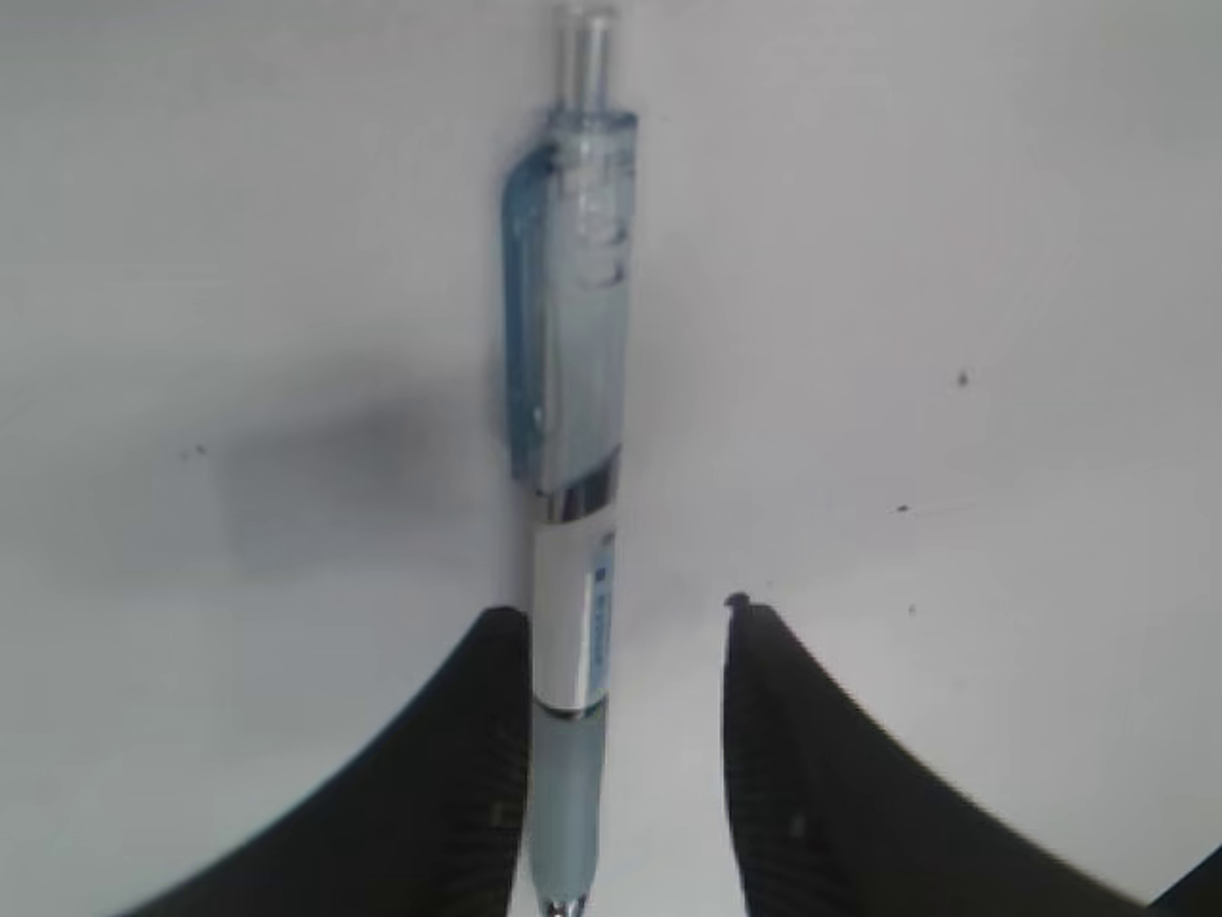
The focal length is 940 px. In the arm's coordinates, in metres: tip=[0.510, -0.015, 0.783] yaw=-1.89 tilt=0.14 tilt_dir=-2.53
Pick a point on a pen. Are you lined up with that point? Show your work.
Pen: pixel (568, 497)
Where the gripper would land: (617, 606)
Gap right in the image ≈ -0.006 m
Gap up in the image ≈ 0.019 m
Image right, in the arm's axes = (cos(yaw), sin(yaw)) = (cos(-1.89), sin(-1.89)) = (-0.314, -0.949)
Image up, in the arm's axes = (-sin(yaw), cos(yaw)) = (0.949, -0.314)
Move = gap right · image right + gap up · image up = -0.006 · (-0.314, -0.949) + 0.019 · (0.949, -0.314) = (0.020, 0.000) m
Target = tip + move = (0.510, -0.015) + (0.020, 0.000) = (0.530, -0.015) m
Length of the move = √(0.020² + 0.000²) = 0.02000 m
Lined up (within 0.02 m)? 0.02000 ≥ 0.02, so no
